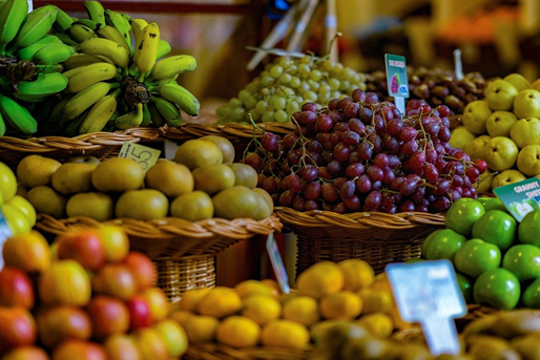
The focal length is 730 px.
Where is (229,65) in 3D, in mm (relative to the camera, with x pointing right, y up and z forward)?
(-232, 656, 4175)

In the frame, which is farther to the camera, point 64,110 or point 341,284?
point 64,110

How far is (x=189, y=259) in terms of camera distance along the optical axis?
1.60 m

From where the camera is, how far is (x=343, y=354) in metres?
1.13

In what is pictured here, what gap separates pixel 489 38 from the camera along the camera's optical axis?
538 centimetres

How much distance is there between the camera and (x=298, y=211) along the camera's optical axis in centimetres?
189

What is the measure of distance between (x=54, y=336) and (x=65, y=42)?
1223 millimetres

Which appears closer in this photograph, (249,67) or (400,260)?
(400,260)

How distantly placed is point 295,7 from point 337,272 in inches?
94.4

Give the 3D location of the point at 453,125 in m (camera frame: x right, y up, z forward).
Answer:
(0.63, 0.19, 2.52)

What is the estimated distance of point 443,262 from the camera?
1.27 meters

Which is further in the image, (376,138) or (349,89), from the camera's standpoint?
(349,89)

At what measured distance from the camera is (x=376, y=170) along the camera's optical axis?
1850mm

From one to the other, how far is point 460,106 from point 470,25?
307cm

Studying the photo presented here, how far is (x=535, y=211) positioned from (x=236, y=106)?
3.74 ft

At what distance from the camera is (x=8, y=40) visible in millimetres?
1790

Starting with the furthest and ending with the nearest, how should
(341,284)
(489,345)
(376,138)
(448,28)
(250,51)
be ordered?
(448,28), (250,51), (376,138), (341,284), (489,345)

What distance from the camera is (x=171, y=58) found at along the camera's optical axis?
82.7 inches

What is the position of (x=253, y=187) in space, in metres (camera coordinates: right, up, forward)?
(-0.04, -0.02, 1.69)

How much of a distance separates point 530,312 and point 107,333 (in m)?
0.79

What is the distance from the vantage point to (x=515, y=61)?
5034 millimetres

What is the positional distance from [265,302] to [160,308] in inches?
9.0

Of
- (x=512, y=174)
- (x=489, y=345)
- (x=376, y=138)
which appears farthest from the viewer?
(x=512, y=174)
